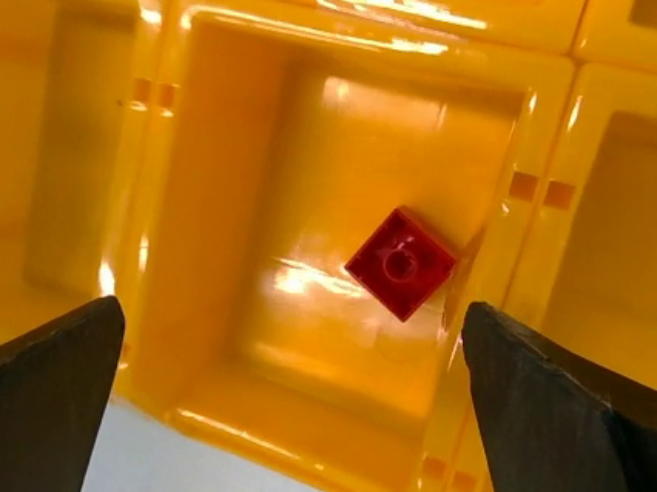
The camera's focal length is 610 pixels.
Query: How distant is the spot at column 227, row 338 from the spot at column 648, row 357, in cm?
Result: 17.3
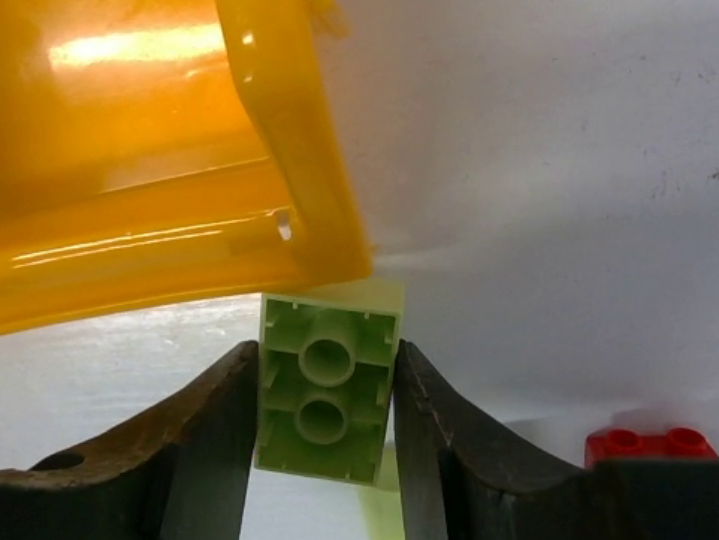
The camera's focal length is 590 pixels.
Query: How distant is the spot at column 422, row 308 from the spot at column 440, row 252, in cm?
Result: 1.6
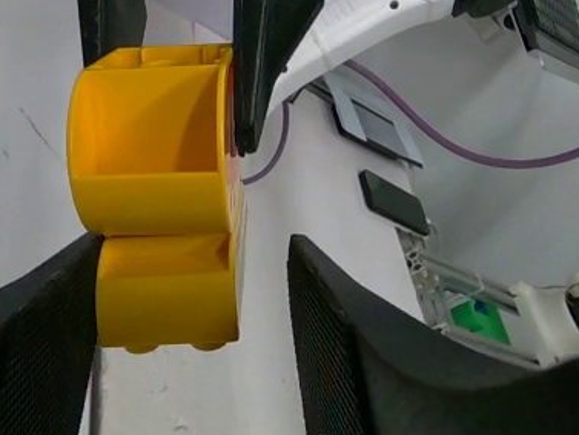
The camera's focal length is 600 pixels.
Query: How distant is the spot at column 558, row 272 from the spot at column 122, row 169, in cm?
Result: 185.4
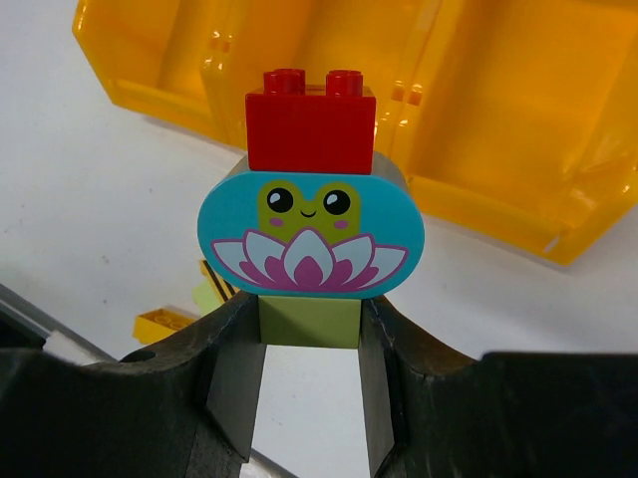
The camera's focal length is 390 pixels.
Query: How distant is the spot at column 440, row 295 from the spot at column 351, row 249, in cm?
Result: 19.6
